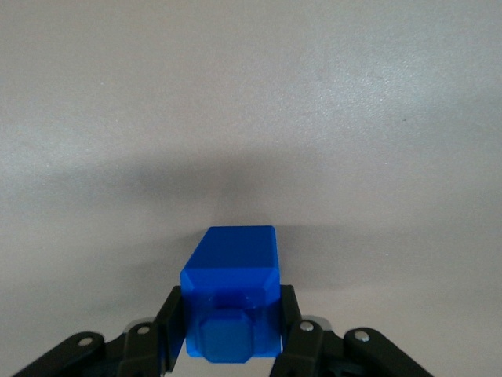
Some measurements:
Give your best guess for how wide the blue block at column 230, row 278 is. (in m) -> About 0.045 m
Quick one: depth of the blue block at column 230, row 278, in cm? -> About 14.1 cm
